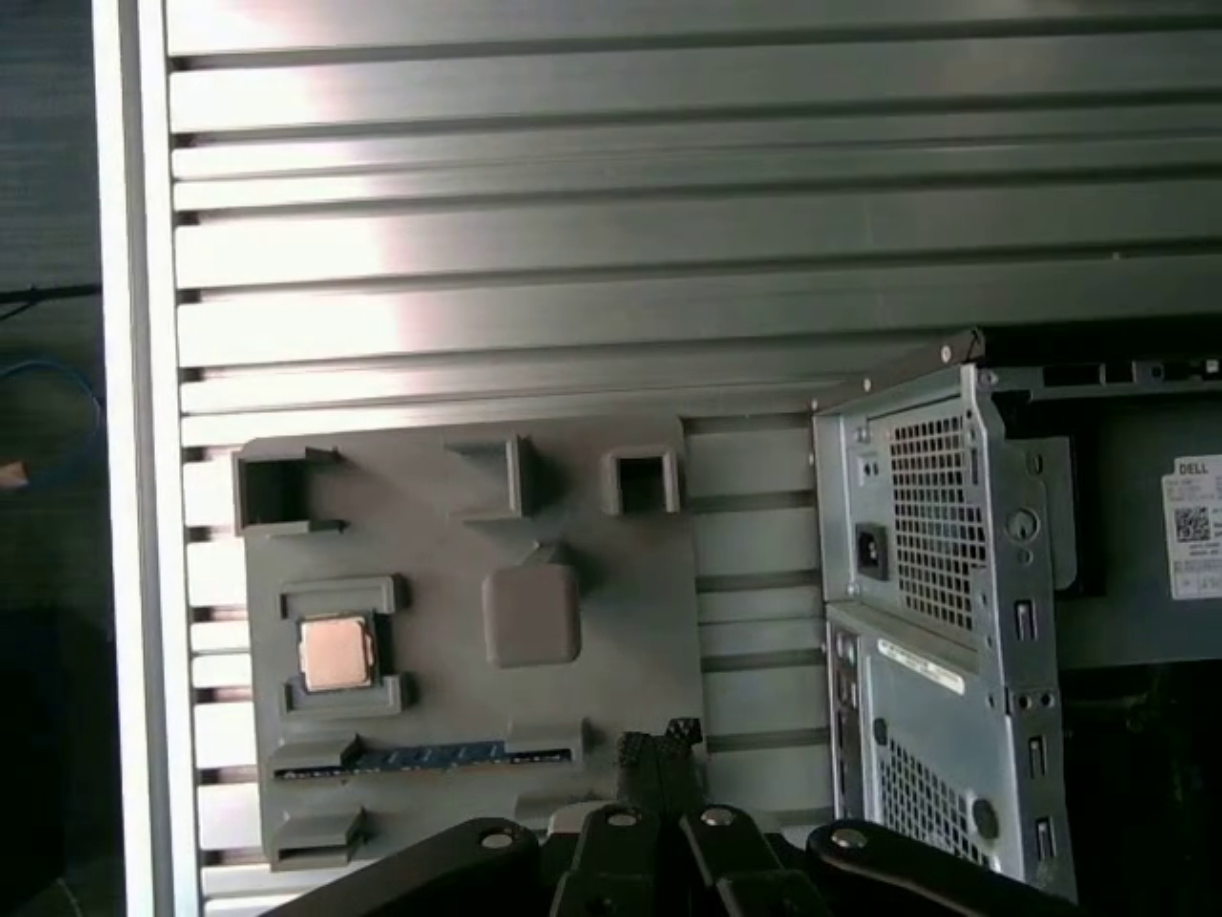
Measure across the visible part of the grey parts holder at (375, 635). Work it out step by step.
True size ≈ 21.7 cm
Opposite edges: (253, 655), (695, 623)
Size in pixels = √((695 - 253)² + (655 - 623)²) = 443 px
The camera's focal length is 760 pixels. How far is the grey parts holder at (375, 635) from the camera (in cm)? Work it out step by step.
Depth = focal length × true size / size in pixels = 760 × 21.7 / 443 = 37.2 cm
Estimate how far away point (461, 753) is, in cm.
35.6
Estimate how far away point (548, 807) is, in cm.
35.6
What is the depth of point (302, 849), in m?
0.35
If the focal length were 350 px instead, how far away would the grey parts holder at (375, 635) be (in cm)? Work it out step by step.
Depth = focal length × true size / size in pixels = 350 × 21.7 / 443 = 17.1 cm
